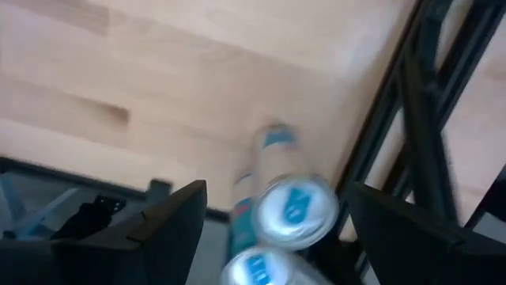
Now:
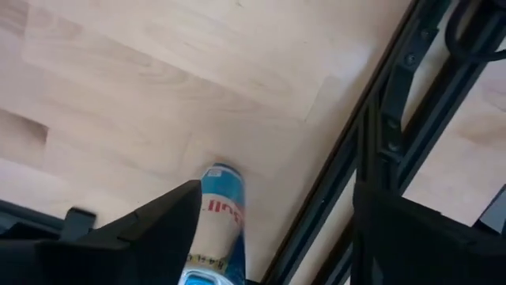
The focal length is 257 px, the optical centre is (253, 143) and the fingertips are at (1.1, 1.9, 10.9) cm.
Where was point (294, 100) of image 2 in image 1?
[334, 62]
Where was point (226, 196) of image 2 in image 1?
[288, 142]
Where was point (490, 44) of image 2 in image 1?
out of view
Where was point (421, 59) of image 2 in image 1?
[448, 9]
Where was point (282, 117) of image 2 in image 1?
[325, 78]
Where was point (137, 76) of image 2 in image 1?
[200, 57]
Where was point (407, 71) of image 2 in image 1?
[436, 21]
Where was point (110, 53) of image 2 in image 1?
[176, 40]
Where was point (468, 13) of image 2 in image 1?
out of view
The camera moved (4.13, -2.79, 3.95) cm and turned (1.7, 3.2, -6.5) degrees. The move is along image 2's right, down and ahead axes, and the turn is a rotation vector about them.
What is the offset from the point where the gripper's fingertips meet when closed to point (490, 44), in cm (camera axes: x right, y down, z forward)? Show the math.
Match in image 1: out of view, so can't triangulate
Estimated depth ≈ 20.3 cm
Right of the camera ≈ 19.0 cm
Down from the camera ≈ -7.9 cm
From the fingertips = (right, down, depth) - fingertips = (19.0, -7.9, 20.3) - (1.1, 1.9, 10.9) = (17.9, -9.8, 9.4) cm
Would closing now pinch that exact spot? no
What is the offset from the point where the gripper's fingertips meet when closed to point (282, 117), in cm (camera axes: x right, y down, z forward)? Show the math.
Match in image 1: (325, 78)
Lens distortion: small
Corrected for the turn = (325, 78) rotated by (-1.7, -3.2, 6.5) degrees = (316, 94)
Parallax in x = 316 - 282 = 34 px
Pixels from centre = 316 - 253 = 63 px
Depth = (focal length × move right - pixels from centre × move ahead) / parallax = (257 × 4.13 - 63 × 3.95) / 34 = (1061.41 - 248.85) / 34 = 812.56 / 34 = 23.9 cm
Right of the camera = (x - centre x) × depth / focal length = (282 - 253) × 23.9 / 257 = 2.7 cm
Down from the camera = (y - centre y) × depth / focal length = (117 - 143) × 23.9 / 257 = -2.4 cm
From the fingertips = (right, down, depth) - fingertips = (2.7, -2.4, 23.9) - (1.1, 1.9, 10.9) = (1.6, -4.3, 13.0) cm
Would closing now pinch that exact spot? no
